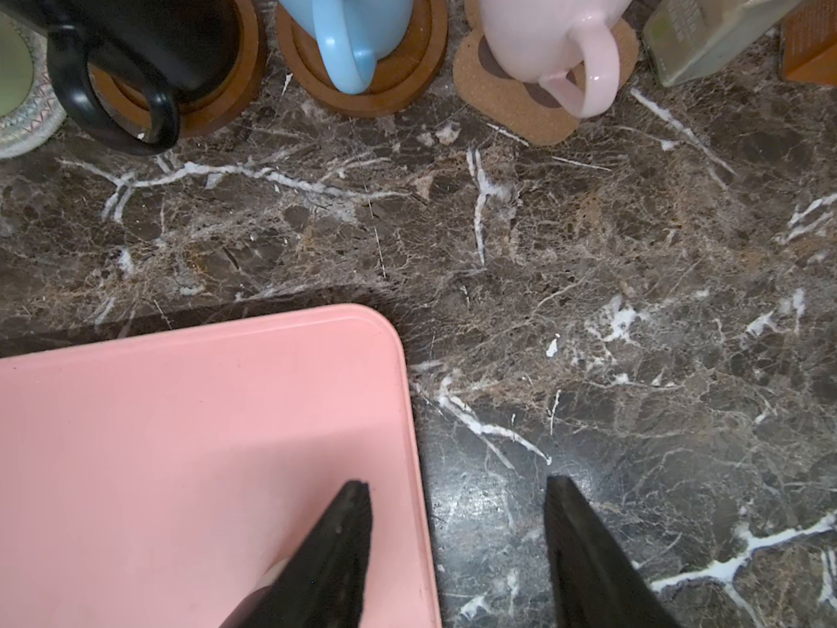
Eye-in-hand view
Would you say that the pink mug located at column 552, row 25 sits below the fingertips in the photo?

No.

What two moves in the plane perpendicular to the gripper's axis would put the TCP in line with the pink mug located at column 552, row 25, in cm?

The in-plane displacement from the gripper axis to the pink mug located at column 552, row 25 amounts to 4.4 centimeters to the right and 9.9 centimeters up.

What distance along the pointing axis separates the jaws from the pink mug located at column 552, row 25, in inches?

It's 5.5 inches.

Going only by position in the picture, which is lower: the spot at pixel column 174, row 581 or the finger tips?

In the picture, the spot at pixel column 174, row 581 appears lower than the finger tips.

